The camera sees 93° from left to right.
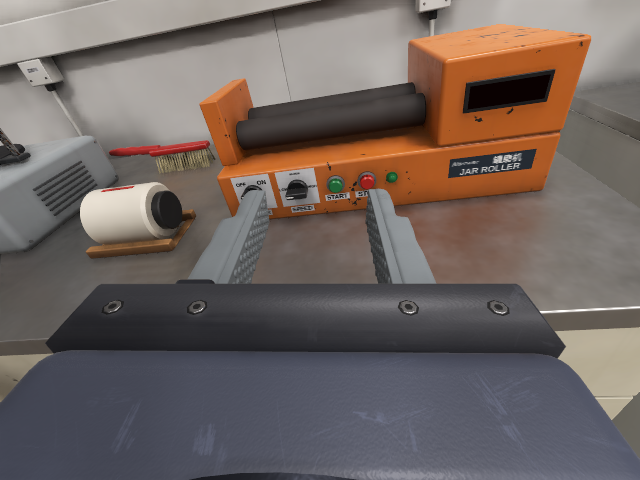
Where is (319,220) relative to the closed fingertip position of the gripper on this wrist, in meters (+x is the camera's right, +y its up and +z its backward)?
(0.001, 0.015, -0.354)

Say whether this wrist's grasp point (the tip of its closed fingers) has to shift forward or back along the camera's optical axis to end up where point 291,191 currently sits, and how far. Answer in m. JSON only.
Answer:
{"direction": "forward", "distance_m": 0.317}

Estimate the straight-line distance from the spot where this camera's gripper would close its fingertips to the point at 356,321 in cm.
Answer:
10.2

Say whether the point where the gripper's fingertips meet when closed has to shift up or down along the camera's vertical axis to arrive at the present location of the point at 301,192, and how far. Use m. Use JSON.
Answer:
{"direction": "up", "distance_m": 0.056}

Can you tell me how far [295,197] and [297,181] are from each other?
2.7cm

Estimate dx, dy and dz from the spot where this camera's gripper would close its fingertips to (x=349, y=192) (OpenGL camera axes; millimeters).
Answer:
(50, 60, -335)

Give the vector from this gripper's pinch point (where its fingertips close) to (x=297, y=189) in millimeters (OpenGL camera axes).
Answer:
(-34, 62, -319)

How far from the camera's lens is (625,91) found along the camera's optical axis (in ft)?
2.48

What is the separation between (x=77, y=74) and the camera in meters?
0.86

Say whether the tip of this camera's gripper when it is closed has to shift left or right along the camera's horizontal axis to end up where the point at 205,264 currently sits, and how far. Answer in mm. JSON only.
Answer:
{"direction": "left", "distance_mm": 39}

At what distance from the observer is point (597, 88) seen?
804 mm

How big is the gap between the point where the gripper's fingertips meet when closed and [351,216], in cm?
35.3

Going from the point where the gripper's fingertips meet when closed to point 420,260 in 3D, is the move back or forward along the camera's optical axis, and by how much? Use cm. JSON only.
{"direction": "back", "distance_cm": 5.7}

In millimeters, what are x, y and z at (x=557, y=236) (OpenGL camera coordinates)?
(312, 5, -396)

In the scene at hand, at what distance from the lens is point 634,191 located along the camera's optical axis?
25.52 inches

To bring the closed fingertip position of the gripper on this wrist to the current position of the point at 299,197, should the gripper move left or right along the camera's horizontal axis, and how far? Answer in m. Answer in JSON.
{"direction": "left", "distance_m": 0.031}

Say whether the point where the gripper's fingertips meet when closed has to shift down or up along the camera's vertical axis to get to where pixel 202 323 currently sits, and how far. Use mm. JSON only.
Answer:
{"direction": "down", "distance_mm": 37}

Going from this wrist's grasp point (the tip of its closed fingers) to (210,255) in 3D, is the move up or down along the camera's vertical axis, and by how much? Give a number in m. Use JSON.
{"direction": "down", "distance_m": 0.024}

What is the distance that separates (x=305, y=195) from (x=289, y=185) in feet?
0.11

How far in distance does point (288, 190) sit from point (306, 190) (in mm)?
30
